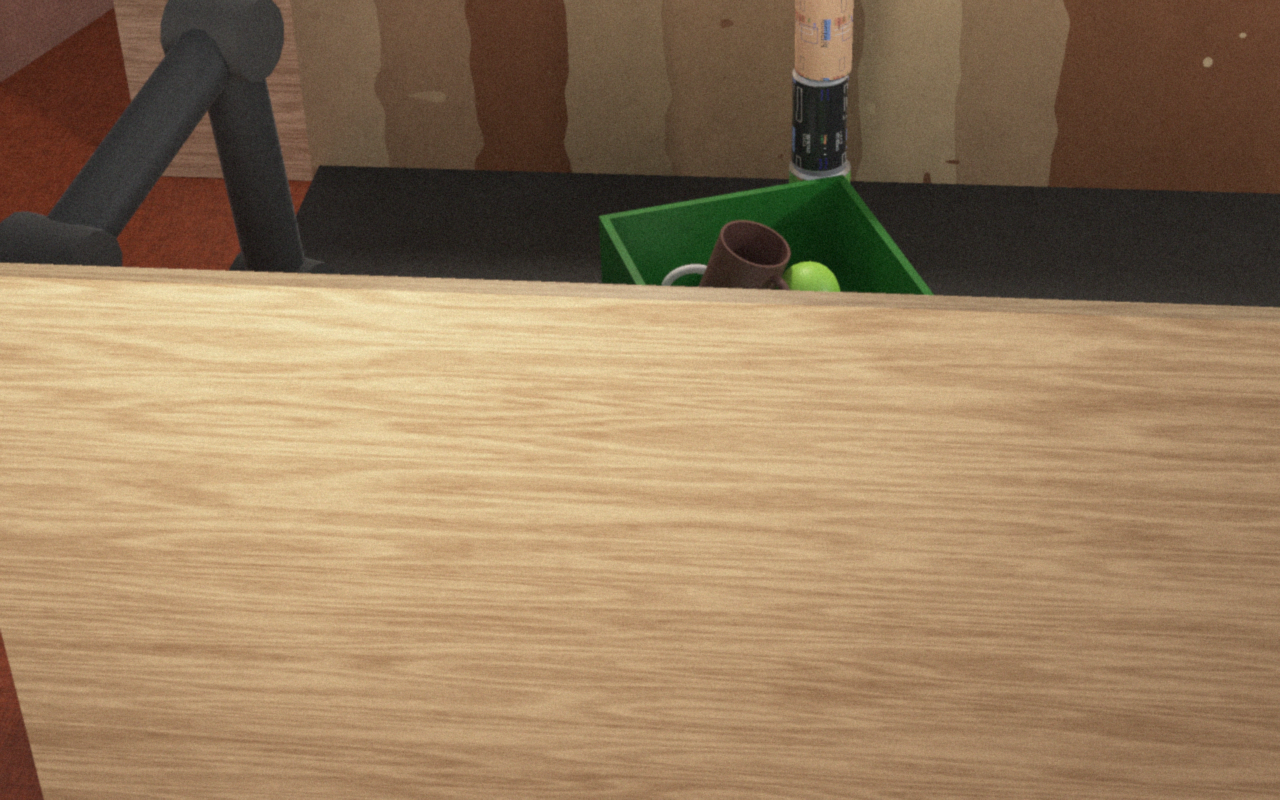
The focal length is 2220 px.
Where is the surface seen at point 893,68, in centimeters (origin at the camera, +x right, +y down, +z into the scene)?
(31.5, -41.2, 276.1)

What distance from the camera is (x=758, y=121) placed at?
2.824 meters

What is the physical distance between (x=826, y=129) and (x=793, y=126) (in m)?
0.044

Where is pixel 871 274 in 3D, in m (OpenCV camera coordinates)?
(0.268, -0.145, 2.567)

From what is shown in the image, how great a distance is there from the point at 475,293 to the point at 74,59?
3435 millimetres

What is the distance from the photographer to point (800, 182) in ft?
8.586

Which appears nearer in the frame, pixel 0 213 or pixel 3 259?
pixel 3 259

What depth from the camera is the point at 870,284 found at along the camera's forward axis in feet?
8.456

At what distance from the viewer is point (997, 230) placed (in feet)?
9.013

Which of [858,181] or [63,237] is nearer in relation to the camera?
[63,237]

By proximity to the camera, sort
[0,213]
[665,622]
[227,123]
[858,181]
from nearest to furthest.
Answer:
[665,622] → [227,123] → [858,181] → [0,213]

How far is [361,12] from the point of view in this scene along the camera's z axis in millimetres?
2797

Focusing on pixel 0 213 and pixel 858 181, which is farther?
pixel 0 213

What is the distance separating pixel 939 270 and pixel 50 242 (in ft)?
3.780

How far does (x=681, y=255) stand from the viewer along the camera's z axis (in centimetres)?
261.7

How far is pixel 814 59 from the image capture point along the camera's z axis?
2562 mm

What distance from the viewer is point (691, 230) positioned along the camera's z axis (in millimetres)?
2602

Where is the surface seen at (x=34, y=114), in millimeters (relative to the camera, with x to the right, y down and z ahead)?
(-1270, -599, 4661)

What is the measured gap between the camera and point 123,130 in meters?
2.001

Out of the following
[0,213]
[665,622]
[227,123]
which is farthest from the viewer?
[0,213]

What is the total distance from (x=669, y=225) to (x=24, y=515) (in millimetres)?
957

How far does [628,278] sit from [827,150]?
1.067ft

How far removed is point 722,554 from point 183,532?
1.483 feet
